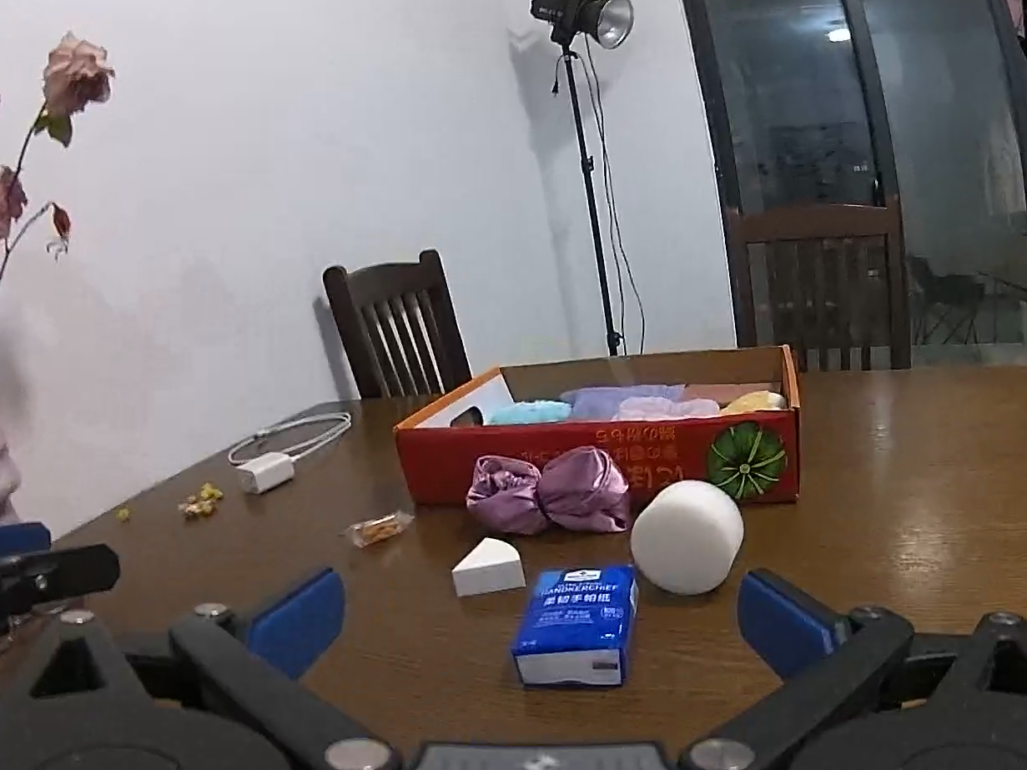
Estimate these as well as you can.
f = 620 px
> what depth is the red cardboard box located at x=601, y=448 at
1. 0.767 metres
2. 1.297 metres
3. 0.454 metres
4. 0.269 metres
3
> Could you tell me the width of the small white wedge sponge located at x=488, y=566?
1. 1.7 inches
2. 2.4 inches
1
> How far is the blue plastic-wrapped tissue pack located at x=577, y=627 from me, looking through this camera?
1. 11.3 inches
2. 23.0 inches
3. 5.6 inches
1
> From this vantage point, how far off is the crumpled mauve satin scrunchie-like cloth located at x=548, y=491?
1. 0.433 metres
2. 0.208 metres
1
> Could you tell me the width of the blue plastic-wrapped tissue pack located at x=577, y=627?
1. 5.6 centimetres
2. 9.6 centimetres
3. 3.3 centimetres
1
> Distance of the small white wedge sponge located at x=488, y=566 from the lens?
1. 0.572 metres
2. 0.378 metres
2
